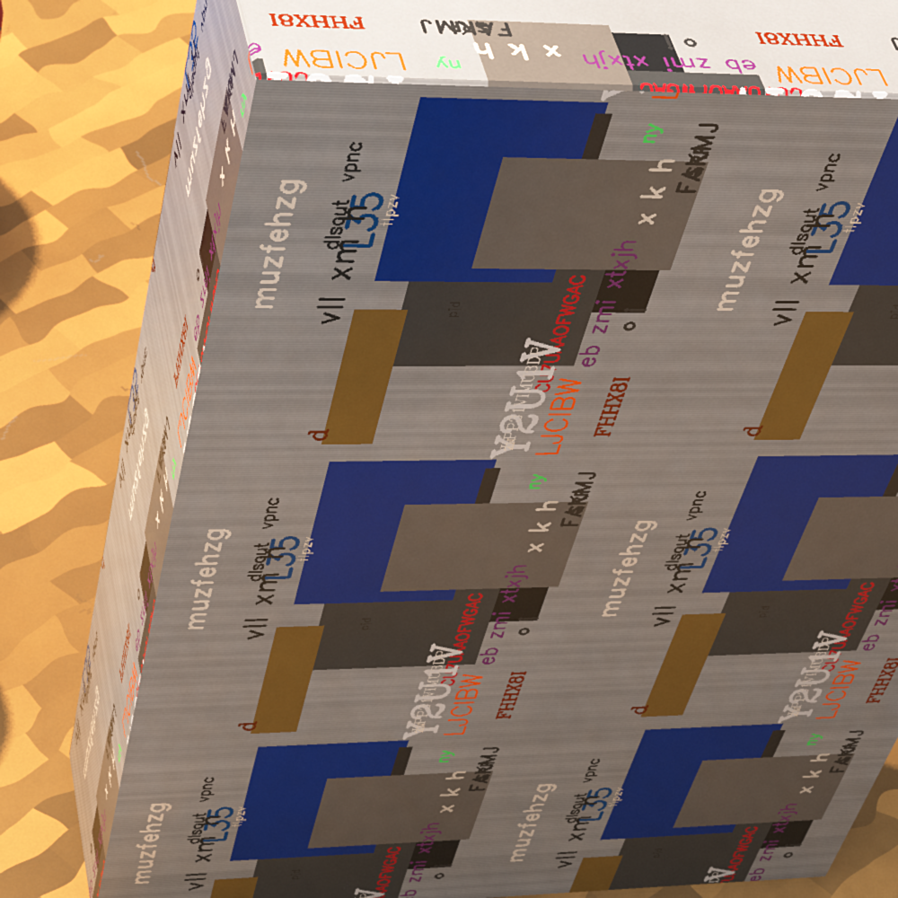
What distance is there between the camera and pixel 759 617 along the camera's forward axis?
2.032ft

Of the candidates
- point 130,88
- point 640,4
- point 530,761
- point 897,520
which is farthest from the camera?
point 130,88

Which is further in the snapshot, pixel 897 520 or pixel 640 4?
pixel 897 520

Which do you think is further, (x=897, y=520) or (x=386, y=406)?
(x=897, y=520)

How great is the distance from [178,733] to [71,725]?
0.10 m

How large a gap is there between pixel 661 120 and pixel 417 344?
6.9 centimetres

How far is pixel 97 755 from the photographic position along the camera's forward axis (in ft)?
2.12

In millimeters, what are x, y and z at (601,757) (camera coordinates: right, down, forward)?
(37, 76, 648)

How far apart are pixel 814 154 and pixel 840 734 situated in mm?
199

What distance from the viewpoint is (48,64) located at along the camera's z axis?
888 millimetres

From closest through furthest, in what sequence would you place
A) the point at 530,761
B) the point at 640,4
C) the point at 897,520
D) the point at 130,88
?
the point at 640,4
the point at 897,520
the point at 530,761
the point at 130,88

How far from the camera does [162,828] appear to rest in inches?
24.83

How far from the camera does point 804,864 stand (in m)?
0.70

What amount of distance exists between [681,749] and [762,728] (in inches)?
0.82

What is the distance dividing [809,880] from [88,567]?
21.6 centimetres

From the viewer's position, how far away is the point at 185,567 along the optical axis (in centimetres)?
56.3

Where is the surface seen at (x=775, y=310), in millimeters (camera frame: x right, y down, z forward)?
(67, -29, 543)

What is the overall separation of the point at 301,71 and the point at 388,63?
0.02 metres

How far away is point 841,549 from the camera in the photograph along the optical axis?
1.991ft

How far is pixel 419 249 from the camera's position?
509 mm

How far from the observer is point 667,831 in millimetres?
679

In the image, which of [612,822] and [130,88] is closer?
[612,822]

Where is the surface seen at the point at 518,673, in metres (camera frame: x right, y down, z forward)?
(0.016, 0.052, 0.615)
